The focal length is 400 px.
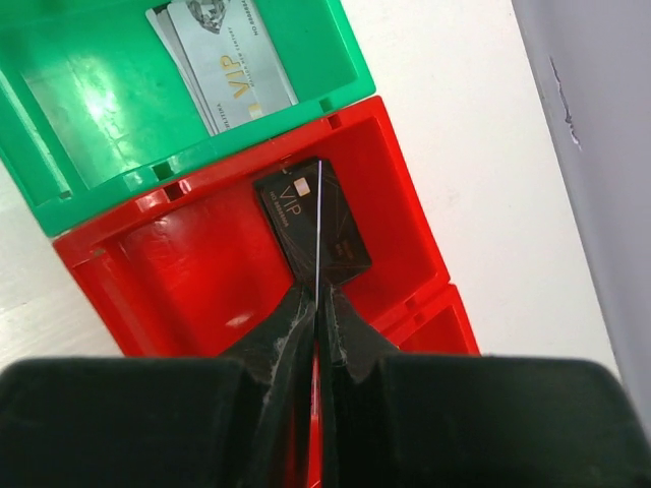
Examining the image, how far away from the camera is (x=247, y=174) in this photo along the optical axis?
0.191 m

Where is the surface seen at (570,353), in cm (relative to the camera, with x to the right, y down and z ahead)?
(26.9, 12.2, 43.0)

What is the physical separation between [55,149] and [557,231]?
44.2 centimetres

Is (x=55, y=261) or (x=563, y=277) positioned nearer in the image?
(x=55, y=261)

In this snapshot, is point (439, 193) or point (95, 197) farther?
point (439, 193)

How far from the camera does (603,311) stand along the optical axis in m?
0.466

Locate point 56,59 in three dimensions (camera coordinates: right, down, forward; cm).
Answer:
(-14.5, -9.9, 21.5)

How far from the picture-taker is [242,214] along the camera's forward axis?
261mm

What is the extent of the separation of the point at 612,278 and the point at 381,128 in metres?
0.408

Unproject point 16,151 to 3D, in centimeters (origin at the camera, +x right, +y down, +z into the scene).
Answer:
(-14.2, -4.1, 18.3)

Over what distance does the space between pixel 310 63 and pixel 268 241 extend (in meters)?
0.115

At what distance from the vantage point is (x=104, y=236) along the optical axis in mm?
181

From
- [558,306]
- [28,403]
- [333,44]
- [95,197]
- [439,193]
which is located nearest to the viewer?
[28,403]

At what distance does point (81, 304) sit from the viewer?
0.735 ft

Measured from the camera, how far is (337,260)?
0.282 metres

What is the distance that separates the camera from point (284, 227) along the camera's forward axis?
0.870ft

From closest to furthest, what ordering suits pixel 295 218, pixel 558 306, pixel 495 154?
pixel 295 218
pixel 495 154
pixel 558 306

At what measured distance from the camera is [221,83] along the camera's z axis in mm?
250

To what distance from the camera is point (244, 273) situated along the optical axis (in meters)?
0.262

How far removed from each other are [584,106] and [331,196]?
321mm

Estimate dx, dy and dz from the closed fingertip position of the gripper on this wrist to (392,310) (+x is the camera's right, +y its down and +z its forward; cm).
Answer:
(4.1, 2.1, 7.6)

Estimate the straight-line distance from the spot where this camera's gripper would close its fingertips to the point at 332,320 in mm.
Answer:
49

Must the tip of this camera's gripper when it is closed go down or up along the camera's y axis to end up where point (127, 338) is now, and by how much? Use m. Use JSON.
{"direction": "down", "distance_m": 0.030}

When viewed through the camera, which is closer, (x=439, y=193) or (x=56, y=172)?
(x=56, y=172)

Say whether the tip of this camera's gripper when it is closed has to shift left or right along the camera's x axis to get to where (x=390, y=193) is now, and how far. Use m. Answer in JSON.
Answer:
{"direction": "right", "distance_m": 0.042}

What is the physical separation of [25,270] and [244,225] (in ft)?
0.400

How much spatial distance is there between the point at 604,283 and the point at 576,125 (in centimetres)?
18.7
